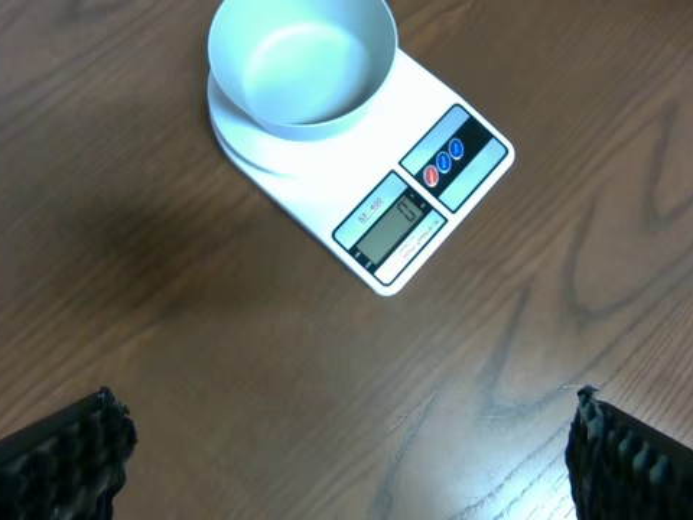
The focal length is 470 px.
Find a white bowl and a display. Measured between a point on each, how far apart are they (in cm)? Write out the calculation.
White bowl: pixel (302, 52), depth ≈ 34.0 cm
Display: pixel (402, 217), depth ≈ 34.0 cm
Offset across the image ≈ 14.0 cm
Depth offset = 34.0 - 34.0 = 0.0 cm
Distance = √(offset across the image² + depth offset²) = √(14.0² + 0.0²) = 14.0 cm
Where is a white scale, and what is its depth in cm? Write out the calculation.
Location: (380, 187)
Edges: (283, 207), (414, 61)
Span in pixels = √((414 - 283)² + (207 - 61)²) = 196 px
Real span ≈ 15.3 cm
Depth = focal length × real span / span in pixels = 470 × 15.3 / 196 = 36.7 cm
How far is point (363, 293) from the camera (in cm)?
34.6
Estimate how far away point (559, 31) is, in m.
0.396
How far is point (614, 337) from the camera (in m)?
0.340
